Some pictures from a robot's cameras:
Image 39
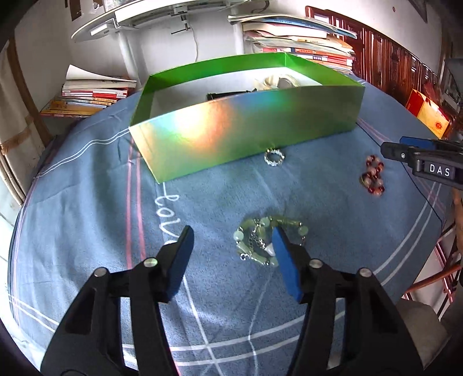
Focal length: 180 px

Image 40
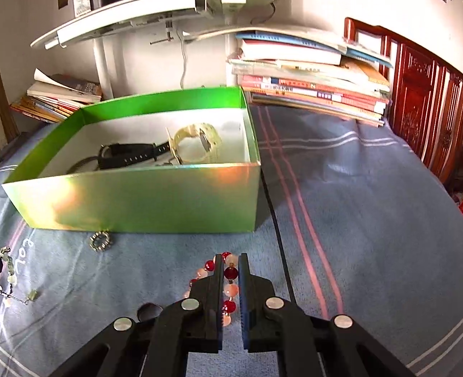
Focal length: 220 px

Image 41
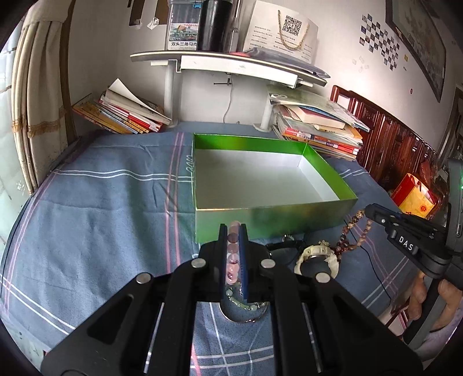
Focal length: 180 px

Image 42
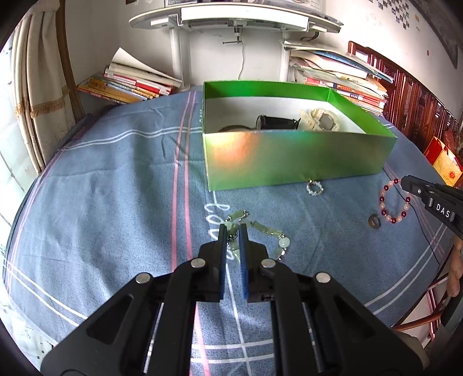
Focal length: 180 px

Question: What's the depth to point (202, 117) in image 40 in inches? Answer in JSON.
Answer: {"result_in": 12.8}

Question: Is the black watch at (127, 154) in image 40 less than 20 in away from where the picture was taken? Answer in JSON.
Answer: {"result": true}

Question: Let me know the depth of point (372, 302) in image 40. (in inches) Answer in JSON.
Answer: {"result_in": 5.2}

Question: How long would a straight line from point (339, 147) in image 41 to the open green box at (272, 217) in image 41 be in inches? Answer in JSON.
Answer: {"result_in": 18.5}

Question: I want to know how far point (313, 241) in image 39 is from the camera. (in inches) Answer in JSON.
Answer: {"result_in": 5.0}

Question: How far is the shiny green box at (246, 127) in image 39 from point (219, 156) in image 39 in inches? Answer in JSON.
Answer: {"result_in": 1.6}

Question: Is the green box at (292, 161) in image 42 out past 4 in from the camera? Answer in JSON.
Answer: {"result": true}

